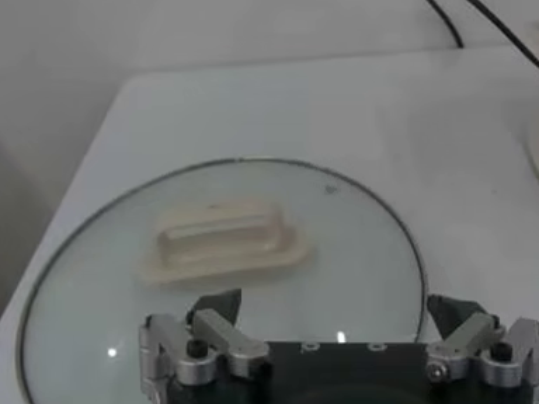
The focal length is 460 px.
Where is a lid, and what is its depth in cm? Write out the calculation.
Position in the image: (341, 295)
Opposite edges: (17, 366), (395, 216)
Size in pixels = √((395 − 17)² + (366 − 216)²) = 407 px
Physical size ≈ 28.7 cm
Depth = focal length × physical size / size in pixels = 460 × 28.7 / 407 = 32.4 cm
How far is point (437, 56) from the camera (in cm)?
62.6
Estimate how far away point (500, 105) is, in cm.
51.9
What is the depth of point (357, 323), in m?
0.309
